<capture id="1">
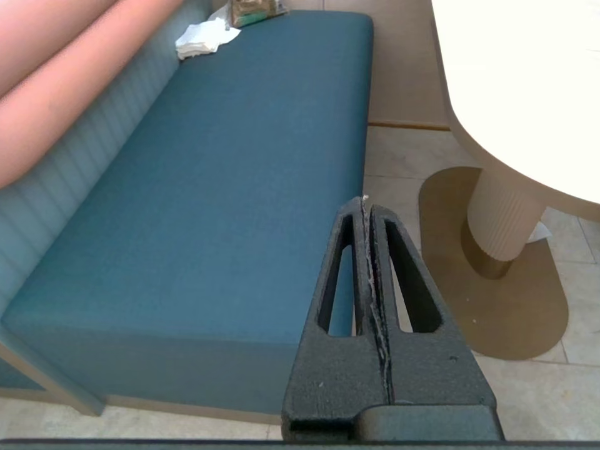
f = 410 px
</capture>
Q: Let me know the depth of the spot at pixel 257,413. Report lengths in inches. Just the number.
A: 32.4
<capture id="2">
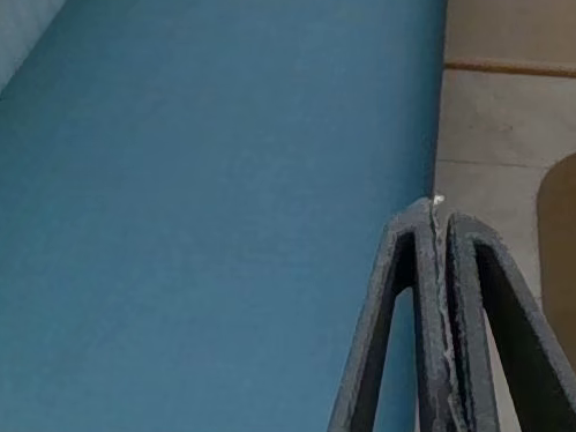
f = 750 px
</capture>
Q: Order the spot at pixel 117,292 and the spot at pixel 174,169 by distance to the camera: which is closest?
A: spot at pixel 117,292
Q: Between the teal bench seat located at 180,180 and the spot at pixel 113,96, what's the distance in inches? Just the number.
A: 6.8
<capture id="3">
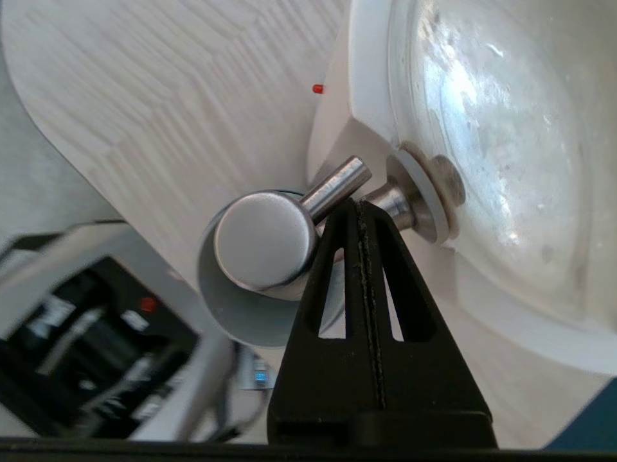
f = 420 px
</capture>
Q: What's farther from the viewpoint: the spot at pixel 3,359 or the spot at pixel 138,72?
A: spot at pixel 3,359
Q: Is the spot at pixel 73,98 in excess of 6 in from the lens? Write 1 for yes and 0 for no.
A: 1
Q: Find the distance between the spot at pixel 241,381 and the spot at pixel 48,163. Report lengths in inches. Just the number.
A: 31.2
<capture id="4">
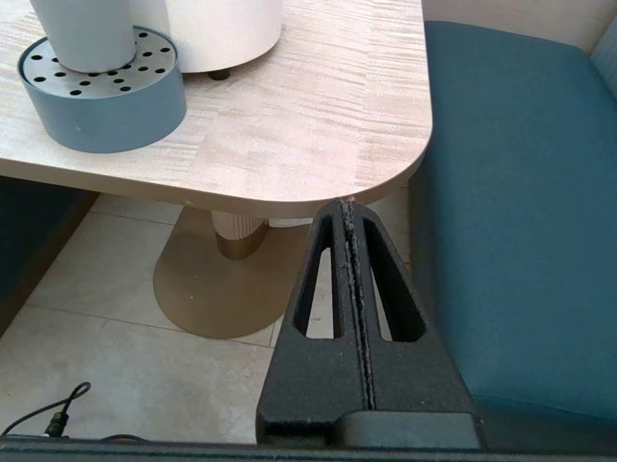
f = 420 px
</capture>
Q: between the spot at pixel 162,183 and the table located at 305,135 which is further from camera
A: table located at 305,135
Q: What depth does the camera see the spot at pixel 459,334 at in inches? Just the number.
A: 22.8
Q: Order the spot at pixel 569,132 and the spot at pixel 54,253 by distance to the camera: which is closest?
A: spot at pixel 569,132
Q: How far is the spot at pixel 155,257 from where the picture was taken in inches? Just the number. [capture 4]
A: 43.5
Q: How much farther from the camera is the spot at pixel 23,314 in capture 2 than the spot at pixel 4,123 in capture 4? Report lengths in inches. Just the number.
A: 12.3
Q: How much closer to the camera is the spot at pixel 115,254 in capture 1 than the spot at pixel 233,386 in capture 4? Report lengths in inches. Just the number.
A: 9.3
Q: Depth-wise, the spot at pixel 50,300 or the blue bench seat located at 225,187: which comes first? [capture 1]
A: spot at pixel 50,300
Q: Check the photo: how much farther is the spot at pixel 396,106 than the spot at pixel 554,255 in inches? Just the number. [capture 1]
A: 16.6
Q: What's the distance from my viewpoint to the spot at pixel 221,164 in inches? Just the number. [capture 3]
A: 14.5
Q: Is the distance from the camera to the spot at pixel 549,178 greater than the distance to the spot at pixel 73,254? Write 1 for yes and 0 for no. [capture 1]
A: 0
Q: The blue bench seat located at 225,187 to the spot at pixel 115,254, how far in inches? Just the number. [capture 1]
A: 8.6
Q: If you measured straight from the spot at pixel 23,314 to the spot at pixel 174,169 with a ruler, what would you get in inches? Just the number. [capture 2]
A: 8.3
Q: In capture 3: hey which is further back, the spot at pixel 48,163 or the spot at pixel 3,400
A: spot at pixel 48,163
